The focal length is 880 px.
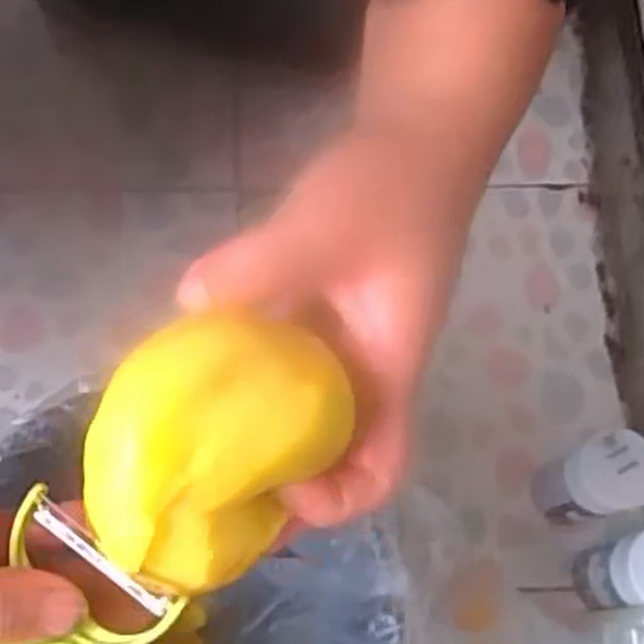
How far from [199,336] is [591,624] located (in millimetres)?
389

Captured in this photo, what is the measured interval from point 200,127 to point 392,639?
443 millimetres

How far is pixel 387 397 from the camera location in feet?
0.875

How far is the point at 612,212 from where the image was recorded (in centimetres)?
72.1

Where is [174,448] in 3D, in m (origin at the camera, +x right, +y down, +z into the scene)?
(-0.037, 0.032, 0.218)

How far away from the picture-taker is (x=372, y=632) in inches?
15.20

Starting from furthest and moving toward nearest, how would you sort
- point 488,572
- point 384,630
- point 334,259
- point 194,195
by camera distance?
point 194,195, point 488,572, point 384,630, point 334,259

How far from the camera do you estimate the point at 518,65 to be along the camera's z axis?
0.301m

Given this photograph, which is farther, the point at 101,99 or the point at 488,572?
the point at 101,99

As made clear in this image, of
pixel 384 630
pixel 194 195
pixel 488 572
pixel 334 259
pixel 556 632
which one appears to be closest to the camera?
pixel 334 259

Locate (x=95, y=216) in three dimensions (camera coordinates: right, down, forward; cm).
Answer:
(-17.4, -8.1, 66.7)

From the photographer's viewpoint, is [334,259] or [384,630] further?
[384,630]

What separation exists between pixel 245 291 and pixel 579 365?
483mm

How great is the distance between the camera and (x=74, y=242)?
25.96 inches

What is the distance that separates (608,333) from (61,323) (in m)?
0.416

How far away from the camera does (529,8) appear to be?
0.301m

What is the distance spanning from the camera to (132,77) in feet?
2.298

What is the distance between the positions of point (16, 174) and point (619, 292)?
477mm

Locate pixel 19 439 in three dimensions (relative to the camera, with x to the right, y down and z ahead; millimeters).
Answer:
(-138, 53, 387)

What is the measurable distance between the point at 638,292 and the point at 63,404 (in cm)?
46.7

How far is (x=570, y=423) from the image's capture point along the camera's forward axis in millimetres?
666

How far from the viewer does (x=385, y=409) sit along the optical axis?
267mm

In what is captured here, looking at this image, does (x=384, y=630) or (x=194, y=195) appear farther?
(x=194, y=195)
